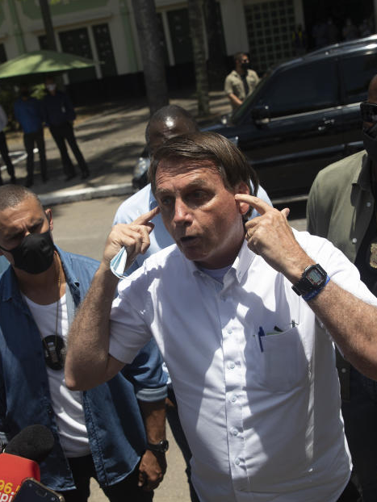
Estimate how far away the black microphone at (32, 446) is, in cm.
163.6
